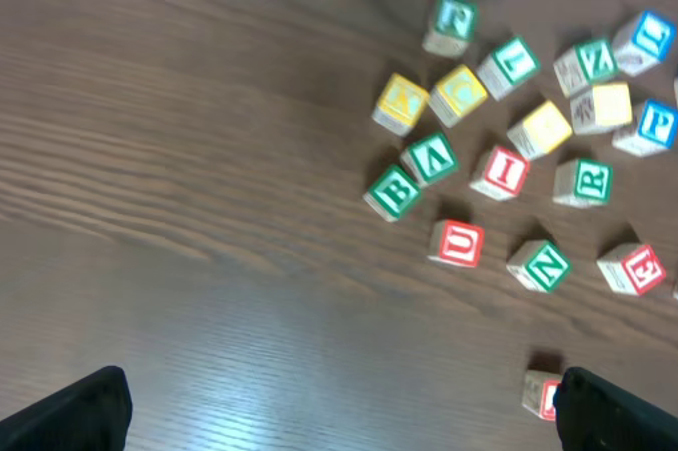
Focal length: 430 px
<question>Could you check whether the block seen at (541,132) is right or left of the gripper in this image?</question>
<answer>Right</answer>
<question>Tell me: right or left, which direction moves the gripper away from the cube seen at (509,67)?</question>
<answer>Left</answer>
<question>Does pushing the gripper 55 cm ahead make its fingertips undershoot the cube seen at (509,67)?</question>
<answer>No</answer>
